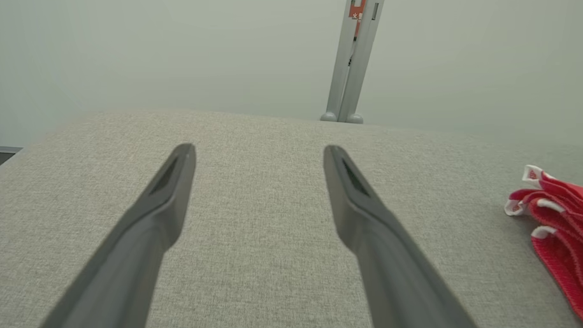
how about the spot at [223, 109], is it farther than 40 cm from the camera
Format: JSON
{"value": true}

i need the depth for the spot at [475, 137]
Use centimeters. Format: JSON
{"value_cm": 47.6}

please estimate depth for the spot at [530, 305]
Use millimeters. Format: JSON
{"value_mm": 240}

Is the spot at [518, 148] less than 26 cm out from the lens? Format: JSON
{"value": false}

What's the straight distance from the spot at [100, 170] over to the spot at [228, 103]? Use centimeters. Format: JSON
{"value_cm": 48.0}

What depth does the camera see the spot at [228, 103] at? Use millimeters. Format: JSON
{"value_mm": 751}

